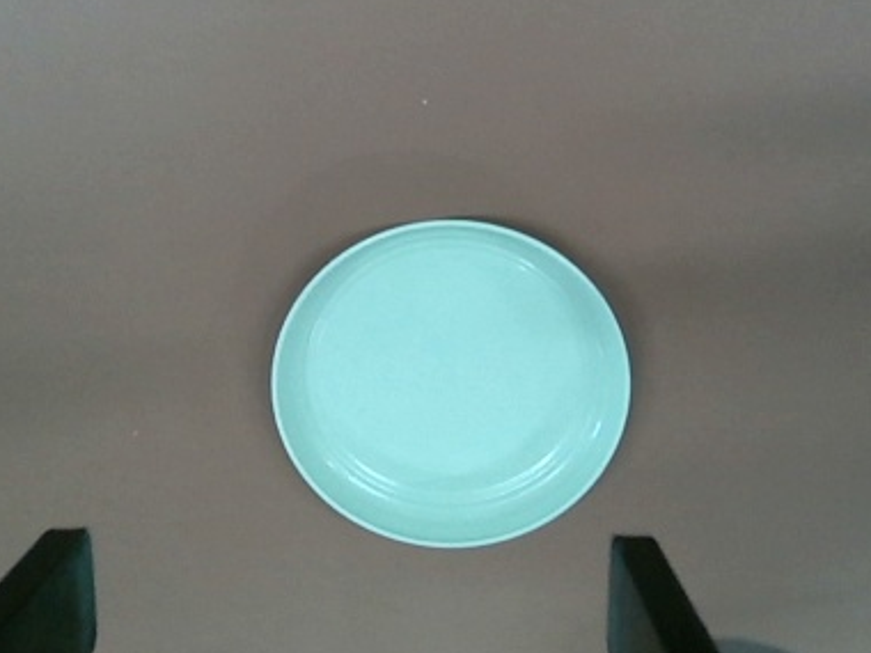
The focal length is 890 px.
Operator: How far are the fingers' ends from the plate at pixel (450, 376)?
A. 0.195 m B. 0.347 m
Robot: B
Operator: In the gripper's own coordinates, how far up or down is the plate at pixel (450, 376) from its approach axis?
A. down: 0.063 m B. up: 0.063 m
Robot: A
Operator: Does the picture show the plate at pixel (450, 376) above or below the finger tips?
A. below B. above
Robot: B
